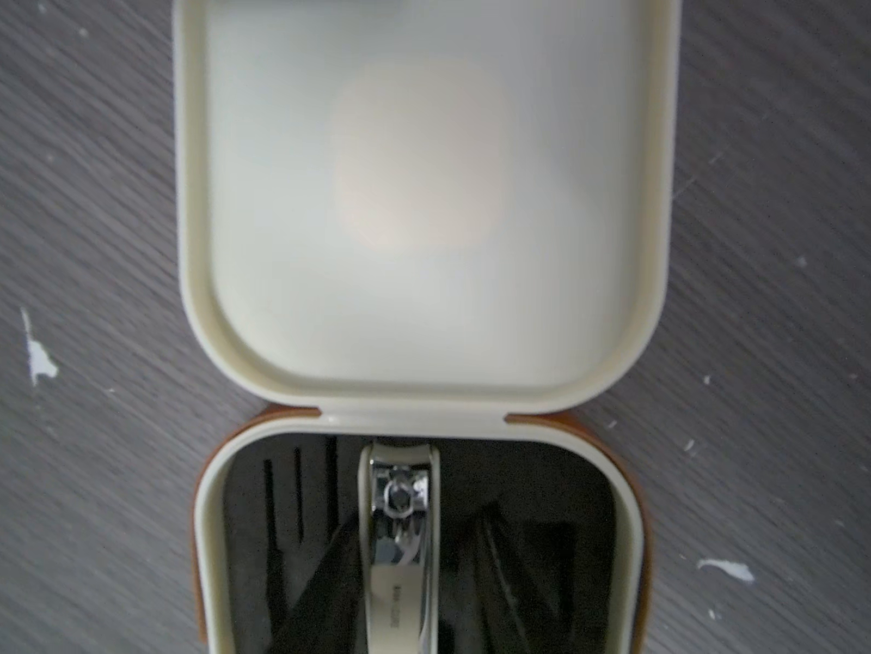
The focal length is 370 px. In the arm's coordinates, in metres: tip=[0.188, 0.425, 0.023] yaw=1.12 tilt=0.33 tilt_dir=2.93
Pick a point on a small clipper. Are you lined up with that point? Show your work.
Small clipper: at (397, 471)
Where the gripper would land: (436, 537)
Error right in the picture: about -0.007 m
Error up in the picture: about 0.022 m
Picture right, in the arm's axes = (cos(yaw), sin(yaw)) = (cos(1.12), sin(1.12)) = (0.436, 0.900)
Picture up, in the arm's axes = (-sin(yaw), cos(yaw)) = (-0.900, 0.436)
Move = error right * picture right + error up * picture up = -0.007 * (0.436, 0.900) + 0.022 * (-0.900, 0.436) = (-0.023, 0.003) m
Goal = tip + move = (0.188, 0.425) + (-0.023, 0.003) = (0.165, 0.428) m
Distance to move = sqrt((-0.023)^2 + 0.003^2) = 0.023 m
Lined up (within 0.02 m)? 0.023 >= 0.02, so no
